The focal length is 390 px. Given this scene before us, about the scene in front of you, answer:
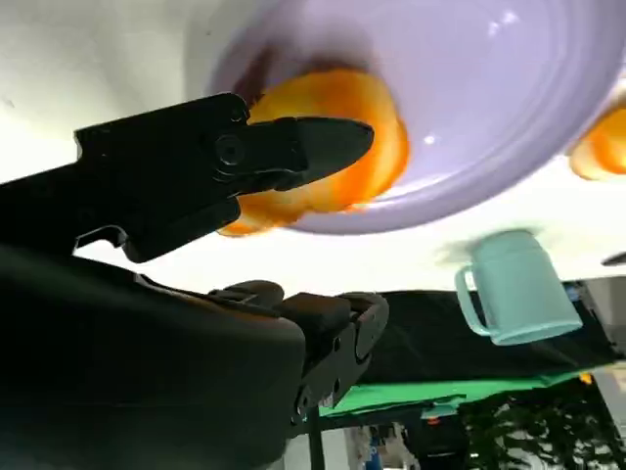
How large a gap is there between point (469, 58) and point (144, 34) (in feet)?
0.471

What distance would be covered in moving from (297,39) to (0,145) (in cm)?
15.9

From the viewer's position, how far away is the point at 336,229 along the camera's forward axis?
0.858 feet

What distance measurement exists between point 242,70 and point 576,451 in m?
4.226

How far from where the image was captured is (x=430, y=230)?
34.5 cm

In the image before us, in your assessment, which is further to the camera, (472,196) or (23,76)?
(472,196)

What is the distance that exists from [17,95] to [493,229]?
36.4 cm

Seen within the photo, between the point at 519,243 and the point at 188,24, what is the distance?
1.108 ft

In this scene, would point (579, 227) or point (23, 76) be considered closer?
point (23, 76)

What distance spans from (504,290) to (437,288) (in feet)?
0.493

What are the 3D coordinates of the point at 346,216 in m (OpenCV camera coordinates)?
(0.023, -0.015, 0.262)

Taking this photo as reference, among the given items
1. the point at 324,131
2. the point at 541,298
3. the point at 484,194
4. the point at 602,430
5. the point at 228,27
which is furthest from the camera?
the point at 602,430

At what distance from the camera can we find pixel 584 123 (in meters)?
0.197

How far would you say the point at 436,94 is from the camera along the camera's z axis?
0.196 meters

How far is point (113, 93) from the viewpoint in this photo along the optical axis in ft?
0.571

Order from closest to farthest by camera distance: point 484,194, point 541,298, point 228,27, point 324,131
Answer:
point 324,131, point 228,27, point 484,194, point 541,298

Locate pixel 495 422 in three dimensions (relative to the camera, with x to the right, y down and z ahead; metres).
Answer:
(1.725, 1.745, 3.598)

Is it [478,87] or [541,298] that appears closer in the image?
[478,87]

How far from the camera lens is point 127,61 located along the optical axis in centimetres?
16.2

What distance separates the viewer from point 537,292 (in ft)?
1.121

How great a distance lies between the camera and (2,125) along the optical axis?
0.594 ft

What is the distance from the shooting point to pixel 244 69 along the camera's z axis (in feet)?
0.559

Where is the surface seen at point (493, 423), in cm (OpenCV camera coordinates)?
(170.8, 175.6, 360.0)
